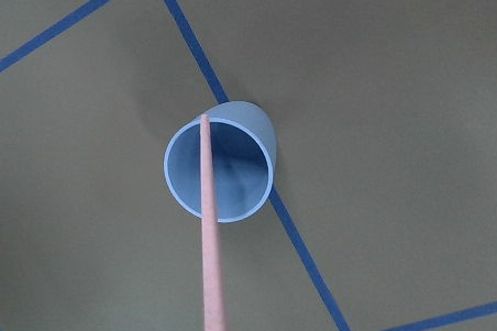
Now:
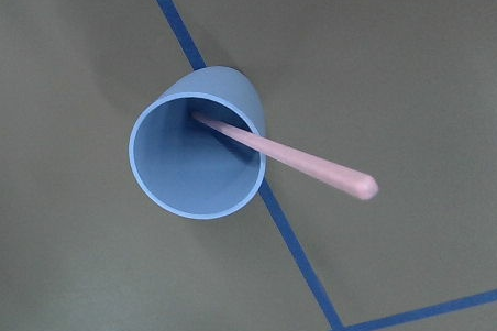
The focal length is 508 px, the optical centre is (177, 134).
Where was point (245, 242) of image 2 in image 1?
[264, 256]
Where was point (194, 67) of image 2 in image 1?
[219, 101]
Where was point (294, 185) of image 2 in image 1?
[305, 204]
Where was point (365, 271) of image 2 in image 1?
[371, 283]
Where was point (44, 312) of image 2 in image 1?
[87, 319]
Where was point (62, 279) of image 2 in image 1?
[103, 288]
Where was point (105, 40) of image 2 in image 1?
[146, 80]
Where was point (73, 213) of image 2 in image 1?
[115, 228]
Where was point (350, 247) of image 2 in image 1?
[356, 262]
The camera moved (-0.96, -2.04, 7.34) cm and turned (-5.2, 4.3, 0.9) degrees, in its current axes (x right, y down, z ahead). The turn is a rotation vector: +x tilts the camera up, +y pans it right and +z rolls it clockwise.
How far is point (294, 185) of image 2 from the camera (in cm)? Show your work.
Same point in image 1: (305, 204)
Lens distortion: small
Corrected for the turn = (305, 204) rotated by (5.2, -4.3, -0.9) degrees = (265, 155)
Disparity in y = 155 - 185 = -30 px
Pixels from centre = 155 - 134 = 21 px
Depth = (focal length * move down - pixels from centre * move ahead) / disparity = (508 * (-2.04) - 21 * 7.34) / (-30) = (-1036.32 - 154.14) / (-30) = -1190.46 / (-30) = 39.7 cm
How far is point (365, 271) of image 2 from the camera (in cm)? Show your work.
Same point in image 1: (371, 283)
Lens distortion: small
Corrected for the turn = (371, 283) rotated by (5.2, -4.3, -0.9) degrees = (327, 228)
Disparity in y = 228 - 271 = -43 px
Pixels from centre = 228 - 134 = 94 px
Depth = (focal length * move down - pixels from centre * move ahead) / disparity = (508 * (-2.04) - 94 * 7.34) / (-43) = (-1036.32 - 689.96) / (-43) = -1726.28 / (-43) = 40.1 cm
